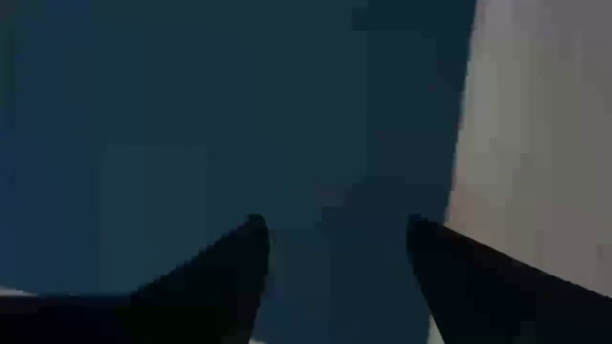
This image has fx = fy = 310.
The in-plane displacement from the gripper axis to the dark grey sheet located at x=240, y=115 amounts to 0.048m left and 0.028m up.
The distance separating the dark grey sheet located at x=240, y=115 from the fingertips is 0.095m.
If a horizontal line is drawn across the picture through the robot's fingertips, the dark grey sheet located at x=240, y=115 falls above it.
